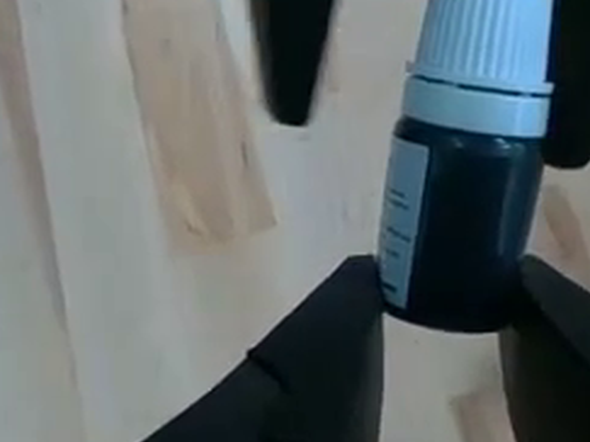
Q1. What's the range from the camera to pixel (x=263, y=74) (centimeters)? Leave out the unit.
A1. 8.6

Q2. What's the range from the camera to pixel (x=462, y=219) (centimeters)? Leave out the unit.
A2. 8.7

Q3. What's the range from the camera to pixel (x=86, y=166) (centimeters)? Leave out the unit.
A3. 33.0

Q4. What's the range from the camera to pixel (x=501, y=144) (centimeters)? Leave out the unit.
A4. 8.5

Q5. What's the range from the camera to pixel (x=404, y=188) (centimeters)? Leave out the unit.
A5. 9.1

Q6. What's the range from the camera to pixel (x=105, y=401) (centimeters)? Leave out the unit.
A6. 30.6

